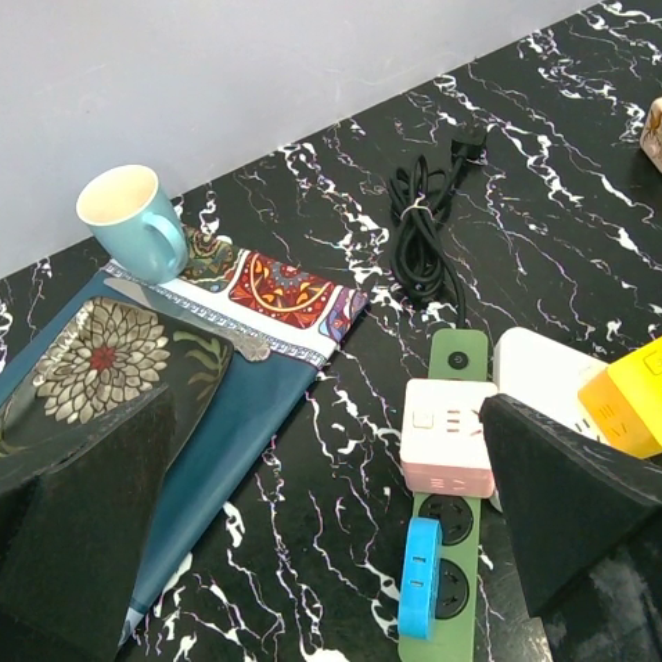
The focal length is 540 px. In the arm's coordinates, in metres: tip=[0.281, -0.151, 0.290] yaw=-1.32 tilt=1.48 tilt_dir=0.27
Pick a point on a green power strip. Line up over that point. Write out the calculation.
Green power strip: pixel (459, 362)
Going straight down, the gripper lands at: (407, 589)
Gap right in the image ~ 0.053 m
Gap up in the image ~ 0.160 m
Image right, in the arm's axes = (cos(yaw), sin(yaw)) = (cos(-1.32), sin(-1.32)) = (0.248, -0.969)
Image up, in the arm's axes = (-sin(yaw), cos(yaw)) = (0.969, 0.248)
Move = gap right * image right + gap up * image up = 0.053 * (0.248, -0.969) + 0.160 * (0.969, 0.248) = (0.168, -0.012) m
Target = tip + move = (0.281, -0.151) + (0.168, -0.012) = (0.449, -0.163) m
Distance to move = sqrt(0.168**2 + (-0.012)**2) = 0.168 m
Lined up to begin with (within 0.02 m)? 0.168 >= 0.02, so no
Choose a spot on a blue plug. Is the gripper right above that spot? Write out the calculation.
Blue plug: pixel (417, 579)
Going straight down, the gripper lands at: (407, 589)
Gap right in the image ~ 0.012 m
Gap up in the image ~ -0.010 m
Image right, in the arm's axes = (cos(yaw), sin(yaw)) = (cos(-1.32), sin(-1.32)) = (0.248, -0.969)
Image up, in the arm's axes = (-sin(yaw), cos(yaw)) = (0.969, 0.248)
Move = gap right * image right + gap up * image up = 0.012 * (0.248, -0.969) + (-0.010) * (0.969, 0.248) = (-0.007, -0.014) m
Target = tip + move = (0.281, -0.151) + (-0.007, -0.014) = (0.274, -0.165) m
Distance to move = sqrt((-0.007)**2 + (-0.014)**2) = 0.016 m
Lined up (within 0.02 m)? 0.016 < 0.02, so yes
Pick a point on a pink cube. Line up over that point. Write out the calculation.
Pink cube: pixel (449, 438)
Going straight down, the gripper lands at: (407, 589)
Gap right in the image ~ 0.037 m
Gap up in the image ~ 0.071 m
Image right, in the arm's axes = (cos(yaw), sin(yaw)) = (cos(-1.32), sin(-1.32)) = (0.248, -0.969)
Image up, in the arm's axes = (-sin(yaw), cos(yaw)) = (0.969, 0.248)
Move = gap right * image right + gap up * image up = 0.037 * (0.248, -0.969) + 0.071 * (0.969, 0.248) = (0.078, -0.018) m
Target = tip + move = (0.281, -0.151) + (0.078, -0.018) = (0.359, -0.169) m
Distance to move = sqrt(0.078**2 + (-0.018)**2) = 0.080 m
Lined up to begin with (within 0.02 m)? 0.080 >= 0.02, so no
